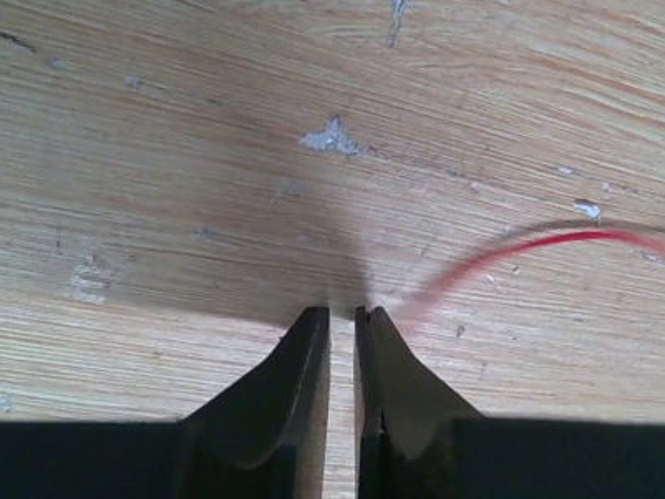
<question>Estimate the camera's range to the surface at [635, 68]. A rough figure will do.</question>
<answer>14 centimetres.</answer>
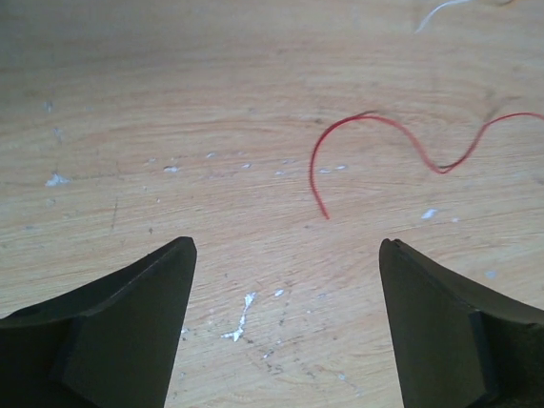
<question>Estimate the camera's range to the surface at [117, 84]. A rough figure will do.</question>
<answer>23 centimetres.</answer>
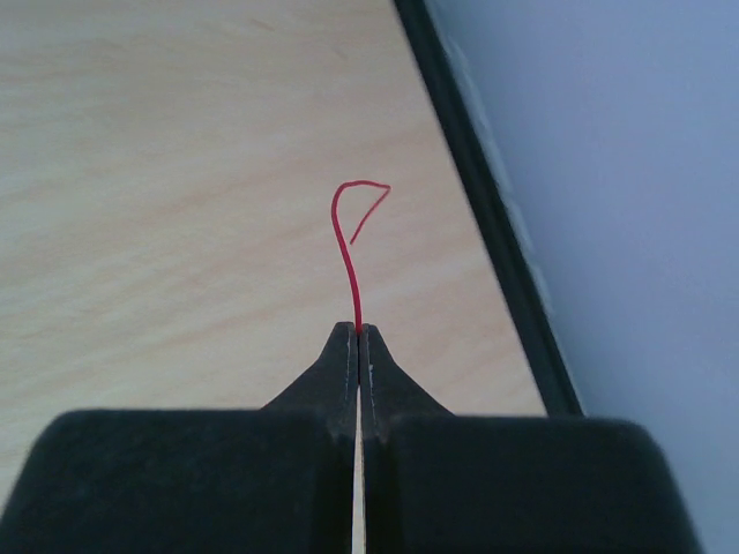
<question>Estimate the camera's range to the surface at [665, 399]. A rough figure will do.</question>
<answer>38 centimetres.</answer>
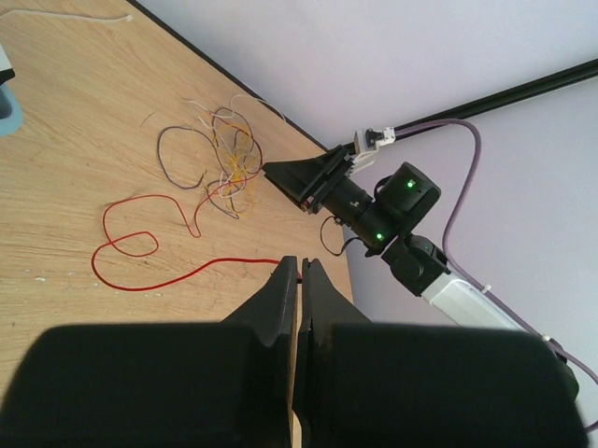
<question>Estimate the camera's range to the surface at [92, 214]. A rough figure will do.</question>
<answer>39 centimetres.</answer>
